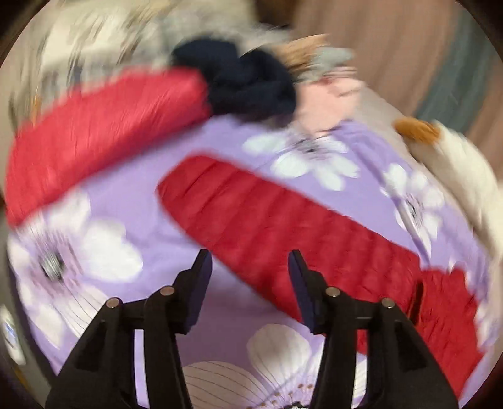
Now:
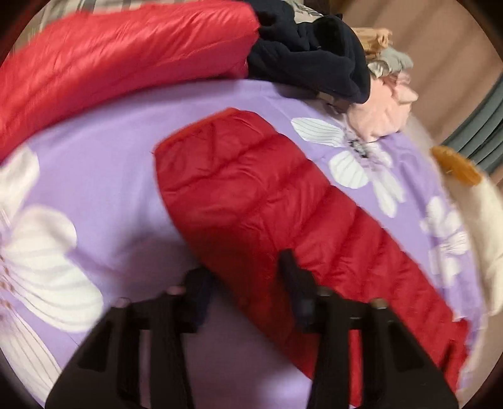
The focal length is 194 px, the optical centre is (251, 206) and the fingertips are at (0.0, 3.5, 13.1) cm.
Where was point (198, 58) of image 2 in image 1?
[171, 122]
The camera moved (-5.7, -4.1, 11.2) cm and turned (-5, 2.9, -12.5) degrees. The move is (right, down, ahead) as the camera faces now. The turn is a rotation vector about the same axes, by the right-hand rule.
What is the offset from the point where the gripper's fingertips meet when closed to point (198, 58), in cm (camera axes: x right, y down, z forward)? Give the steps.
Same point in image 1: (171, 122)
Lens distortion: too large to triangulate
Depth by eye ≈ 14.2 cm
Right of the camera ≈ -5.2 cm
Down from the camera ≈ -14.2 cm
Offset = (right, down, depth) − fingertips = (-5.2, -14.2, 14.2) − (0.0, 3.5, 13.1) = (-5.2, -17.7, 1.1) cm
Is that point where the fingertips would close? no
